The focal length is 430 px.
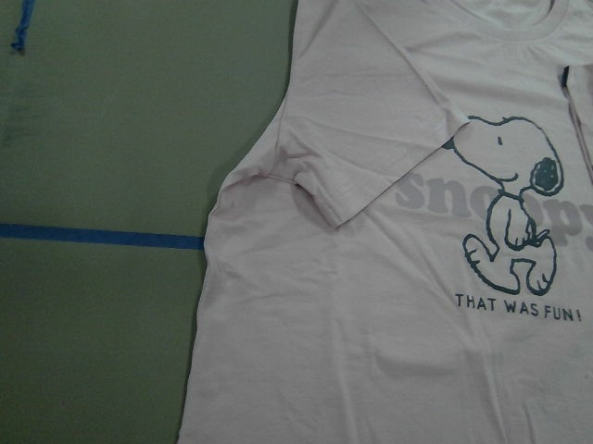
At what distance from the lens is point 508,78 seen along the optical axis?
0.424 m

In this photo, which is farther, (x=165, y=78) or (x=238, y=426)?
(x=165, y=78)

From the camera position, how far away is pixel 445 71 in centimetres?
41.1

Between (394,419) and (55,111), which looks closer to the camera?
(394,419)

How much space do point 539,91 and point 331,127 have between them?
0.224 m

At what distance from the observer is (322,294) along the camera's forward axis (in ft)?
1.062

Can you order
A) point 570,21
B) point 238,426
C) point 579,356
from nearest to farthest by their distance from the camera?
1. point 238,426
2. point 579,356
3. point 570,21

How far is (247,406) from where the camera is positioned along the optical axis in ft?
0.961

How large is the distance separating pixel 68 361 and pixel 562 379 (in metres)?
0.367

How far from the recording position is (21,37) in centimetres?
34.4

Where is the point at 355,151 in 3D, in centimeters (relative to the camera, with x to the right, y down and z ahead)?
(5.0, -6.3, 36.7)

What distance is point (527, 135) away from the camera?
407mm

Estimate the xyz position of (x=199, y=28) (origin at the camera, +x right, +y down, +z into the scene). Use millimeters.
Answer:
(-85, -172, 377)

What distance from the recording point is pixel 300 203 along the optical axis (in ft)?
1.124

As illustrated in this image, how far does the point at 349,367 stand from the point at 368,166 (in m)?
0.162

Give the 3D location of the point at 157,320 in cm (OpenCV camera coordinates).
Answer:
(-9.7, 6.7, 30.0)

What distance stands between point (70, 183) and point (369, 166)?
233mm

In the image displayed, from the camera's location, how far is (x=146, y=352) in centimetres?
29.3

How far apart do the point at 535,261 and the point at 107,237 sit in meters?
0.345

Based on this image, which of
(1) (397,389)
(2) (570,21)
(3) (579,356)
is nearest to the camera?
(1) (397,389)

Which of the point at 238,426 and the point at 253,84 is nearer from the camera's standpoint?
the point at 238,426

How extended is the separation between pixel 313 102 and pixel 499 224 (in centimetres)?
19.2

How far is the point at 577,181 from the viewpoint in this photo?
0.401 metres
